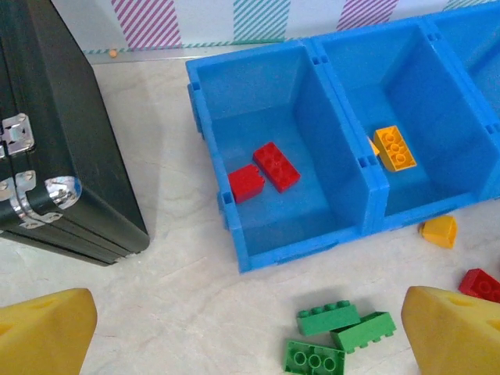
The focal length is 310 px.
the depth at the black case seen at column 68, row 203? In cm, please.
19.1 cm
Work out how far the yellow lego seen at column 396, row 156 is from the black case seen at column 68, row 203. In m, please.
0.389 m
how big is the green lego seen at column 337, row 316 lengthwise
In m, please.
0.066 m
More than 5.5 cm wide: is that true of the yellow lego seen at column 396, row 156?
Nope
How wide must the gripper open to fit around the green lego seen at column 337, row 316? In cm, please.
2.8 cm
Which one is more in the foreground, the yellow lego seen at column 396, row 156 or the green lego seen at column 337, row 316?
The green lego
